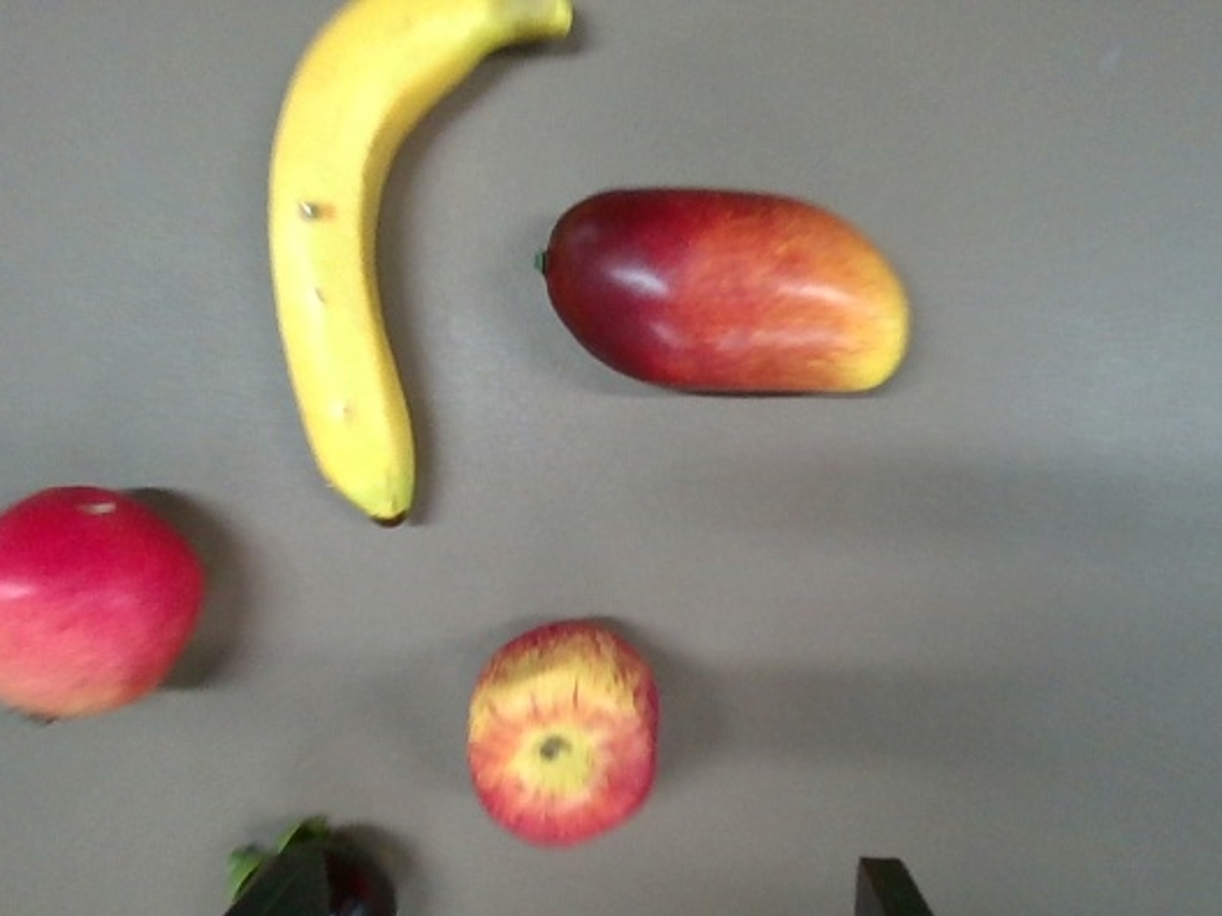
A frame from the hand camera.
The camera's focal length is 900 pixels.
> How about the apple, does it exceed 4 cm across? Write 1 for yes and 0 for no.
1
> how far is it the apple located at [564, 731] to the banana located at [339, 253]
17.5 cm
